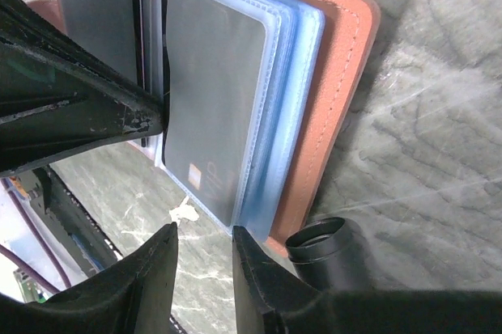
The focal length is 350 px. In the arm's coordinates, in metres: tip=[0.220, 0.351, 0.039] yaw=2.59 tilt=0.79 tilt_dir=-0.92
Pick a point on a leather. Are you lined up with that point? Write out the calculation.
Leather: at (352, 11)
Going straight down, the gripper lands at: (223, 217)
Error right in the picture ~ 0.040 m
Error up in the picture ~ 0.088 m
Picture right, in the arm's axes = (cos(yaw), sin(yaw)) = (cos(2.59), sin(2.59)) = (-0.852, 0.524)
Picture up, in the arm's axes = (-sin(yaw), cos(yaw)) = (-0.524, -0.852)
Move = error right * picture right + error up * picture up = 0.040 * (-0.852, 0.524) + 0.088 * (-0.524, -0.852) = (-0.080, -0.054) m
New position = tip + move = (0.220, 0.351) + (-0.080, -0.054) = (0.140, 0.297) m
Distance to move = sqrt((-0.080)**2 + (-0.054)**2) = 0.097 m
Lined up (within 0.02 m)? 0.097 >= 0.02, so no
